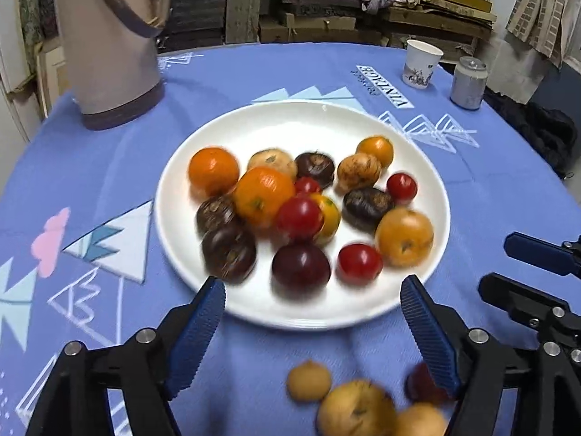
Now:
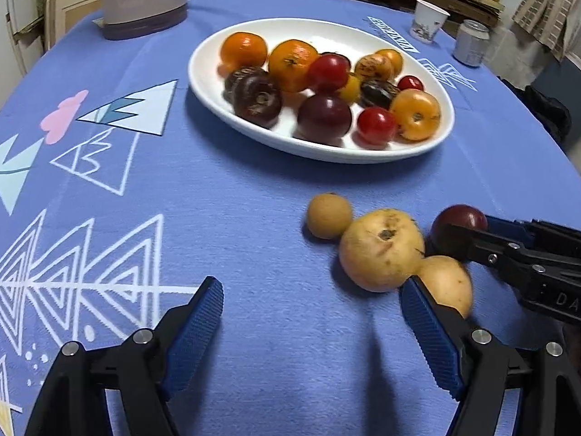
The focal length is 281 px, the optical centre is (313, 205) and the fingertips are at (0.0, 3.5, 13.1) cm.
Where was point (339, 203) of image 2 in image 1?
[316, 374]
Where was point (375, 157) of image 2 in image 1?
[353, 323]
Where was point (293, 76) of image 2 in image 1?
[264, 217]
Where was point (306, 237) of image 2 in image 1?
[287, 403]
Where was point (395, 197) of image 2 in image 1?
[379, 342]
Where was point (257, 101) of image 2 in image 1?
[227, 259]
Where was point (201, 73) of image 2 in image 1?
[169, 206]
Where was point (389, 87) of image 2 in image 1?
[377, 196]
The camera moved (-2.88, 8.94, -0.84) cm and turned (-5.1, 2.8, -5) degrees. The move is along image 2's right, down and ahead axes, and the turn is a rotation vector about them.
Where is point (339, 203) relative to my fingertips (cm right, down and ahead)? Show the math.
Same point in image 1: (316, 374)
Lens distortion: too large to triangulate
Depth by eye ≈ 16.0 cm
Right of the camera = (x − centre x) × depth / focal length = (339 − 313) × 16.0 / 281 = 1.5 cm
Down from the camera = (y − centre y) × depth / focal length = (203 − 205) × 16.0 / 281 = -0.1 cm
Offset = (right, down, depth) − fingertips = (1.5, -0.1, 16.0) − (0.0, 3.5, 13.1) = (1.5, -3.6, 2.9) cm
Is that point where the fingertips would close? no
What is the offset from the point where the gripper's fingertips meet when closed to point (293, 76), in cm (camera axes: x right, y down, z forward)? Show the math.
Same point in image 1: (264, 217)
Lens distortion: too large to triangulate
Depth by eye ≈ 20.3 cm
Right of the camera ≈ -1.6 cm
Down from the camera ≈ -10.1 cm
Offset = (right, down, depth) − fingertips = (-1.6, -10.1, 20.3) − (0.0, 3.5, 13.1) = (-1.6, -13.6, 7.2) cm
Is that point where the fingertips would close? no
